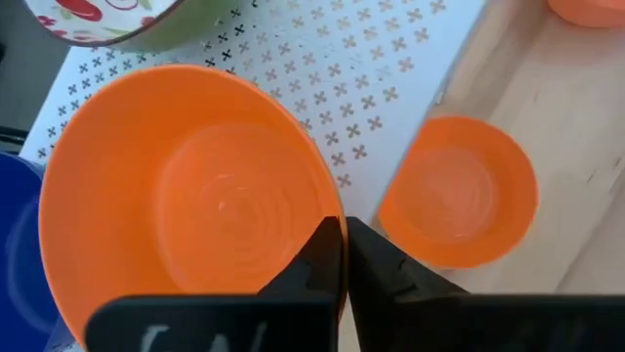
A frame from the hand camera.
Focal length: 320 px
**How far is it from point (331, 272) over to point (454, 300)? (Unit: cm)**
3.4 cm

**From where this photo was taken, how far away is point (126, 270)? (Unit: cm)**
13.4 cm

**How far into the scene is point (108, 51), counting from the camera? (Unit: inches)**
8.0 in

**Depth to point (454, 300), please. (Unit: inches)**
1.5 in

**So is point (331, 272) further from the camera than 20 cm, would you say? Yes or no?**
no

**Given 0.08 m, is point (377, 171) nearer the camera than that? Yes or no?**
no

